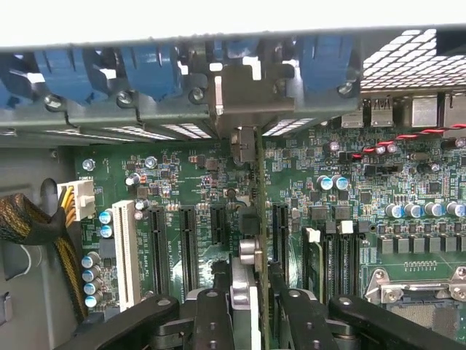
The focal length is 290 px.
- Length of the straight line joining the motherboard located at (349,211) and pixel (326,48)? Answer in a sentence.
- A string stretched from the motherboard located at (349,211) to pixel (326,48) would measure 5.6 inches.
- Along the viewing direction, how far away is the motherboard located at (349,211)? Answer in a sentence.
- The depth of the motherboard located at (349,211) is 7.3 inches.
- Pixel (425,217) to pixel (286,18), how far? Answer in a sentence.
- Going straight from pixel (425,217) to pixel (286,18) covers 7.9 inches.
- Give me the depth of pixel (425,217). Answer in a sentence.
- The depth at pixel (425,217) is 7.5 inches.
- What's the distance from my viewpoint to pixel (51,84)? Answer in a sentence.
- Measured from the camera, pixel (51,84) is 2.7 inches away.
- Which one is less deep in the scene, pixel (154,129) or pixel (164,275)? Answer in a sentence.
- In this photo, of pixel (154,129) and pixel (164,275), the one closer to the camera is pixel (154,129).
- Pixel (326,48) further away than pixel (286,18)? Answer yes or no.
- Yes
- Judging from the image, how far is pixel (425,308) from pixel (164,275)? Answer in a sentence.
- Going straight from pixel (425,308) to pixel (164,275) covers 7.0 inches.
